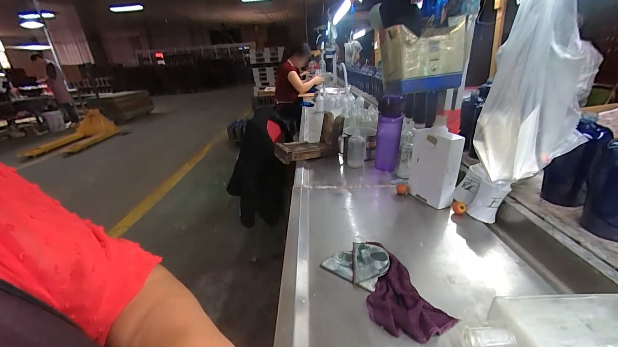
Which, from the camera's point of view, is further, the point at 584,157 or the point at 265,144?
the point at 265,144

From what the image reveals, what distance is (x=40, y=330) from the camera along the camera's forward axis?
16.3cm

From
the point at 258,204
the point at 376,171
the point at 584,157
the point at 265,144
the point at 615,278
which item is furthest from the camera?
the point at 258,204

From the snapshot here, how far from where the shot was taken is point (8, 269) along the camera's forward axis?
16.5 cm

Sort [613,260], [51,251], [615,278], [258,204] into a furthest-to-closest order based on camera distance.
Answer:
[258,204] → [613,260] → [615,278] → [51,251]

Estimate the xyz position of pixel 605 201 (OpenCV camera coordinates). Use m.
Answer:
(0.538, 0.051, 0.483)

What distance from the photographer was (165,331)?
8.49 inches

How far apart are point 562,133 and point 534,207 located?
7.27 inches

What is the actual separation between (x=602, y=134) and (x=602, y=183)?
0.109 meters

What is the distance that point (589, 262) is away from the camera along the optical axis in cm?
40.7

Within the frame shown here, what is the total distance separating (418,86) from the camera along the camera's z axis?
1.912ft

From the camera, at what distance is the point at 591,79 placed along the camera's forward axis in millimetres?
1629

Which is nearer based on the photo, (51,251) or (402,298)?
(51,251)

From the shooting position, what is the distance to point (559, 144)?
0.458m

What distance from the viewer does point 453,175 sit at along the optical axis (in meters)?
0.587

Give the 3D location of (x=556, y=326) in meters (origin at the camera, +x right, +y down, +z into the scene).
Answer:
(0.280, 0.174, 0.302)

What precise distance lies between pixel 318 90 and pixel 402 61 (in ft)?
7.461

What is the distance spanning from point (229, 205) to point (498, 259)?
5.870 ft

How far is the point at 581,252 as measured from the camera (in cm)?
42.4

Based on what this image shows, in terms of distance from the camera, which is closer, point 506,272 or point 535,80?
point 535,80

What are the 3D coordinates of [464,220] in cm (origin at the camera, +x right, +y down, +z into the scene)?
(35.4, 10.6, 60.7)

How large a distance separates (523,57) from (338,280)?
1.430 ft

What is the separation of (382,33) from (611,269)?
1.873 ft
